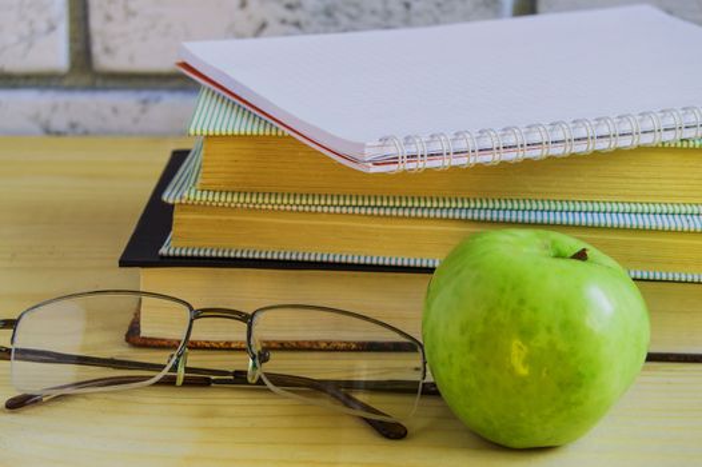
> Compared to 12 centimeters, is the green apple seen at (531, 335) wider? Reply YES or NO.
NO.
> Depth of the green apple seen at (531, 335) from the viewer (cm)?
About 56.1 centimeters.
